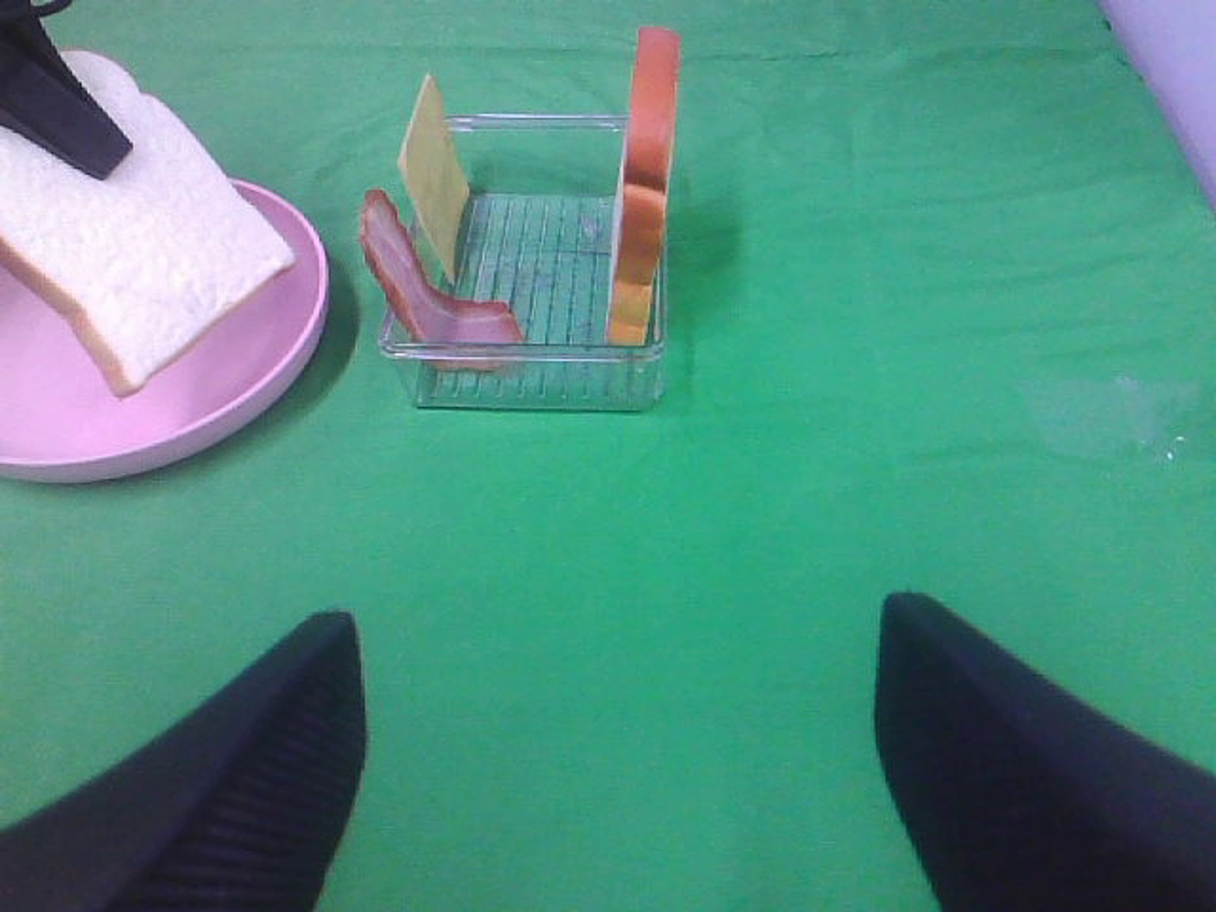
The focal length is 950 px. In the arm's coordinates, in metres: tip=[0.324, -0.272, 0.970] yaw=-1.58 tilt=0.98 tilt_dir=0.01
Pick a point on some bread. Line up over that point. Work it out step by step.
Bread: at (145, 251)
Spot straight below the gripper: below the picture
Offset right in the picture: about -0.201 m
Offset up in the picture: about 0.259 m
Picture right, in the arm's axes = (cos(yaw), sin(yaw)) = (cos(-1.58), sin(-1.58)) = (-0.009, -1.000)
Picture up, in the arm's axes = (-sin(yaw), cos(yaw)) = (1.000, -0.009)
Move = offset right * picture right + offset up * picture up = -0.201 * (-0.009, -1.000) + 0.259 * (1.000, -0.009) = (0.261, 0.199) m
Goal = tip + move = (0.324, -0.272) + (0.261, 0.199) = (0.585, -0.073) m
Distance to move = sqrt(0.261^2 + 0.199^2) = 0.328 m
Lined up to begin with (within 0.02 m)? 0.328 >= 0.02, so no
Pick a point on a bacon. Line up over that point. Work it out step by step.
Bacon: at (432, 314)
Spot straight below the gripper: below the picture
Offset right in the picture: about -0.090 m
Offset up in the picture: about 0.283 m
Picture right, in the arm's axes = (cos(yaw), sin(yaw)) = (cos(-1.58), sin(-1.58)) = (-0.009, -1.000)
Picture up, in the arm's axes = (-sin(yaw), cos(yaw)) = (1.000, -0.009)
Move = offset right * picture right + offset up * picture up = -0.090 * (-0.009, -1.000) + 0.283 * (1.000, -0.009) = (0.284, 0.087) m
Goal = tip + move = (0.324, -0.272) + (0.284, 0.087) = (0.608, -0.185) m
Distance to move = sqrt(0.284^2 + 0.087^2) = 0.297 m
Lined up to begin with (within 0.02 m)? 0.297 >= 0.02, so no
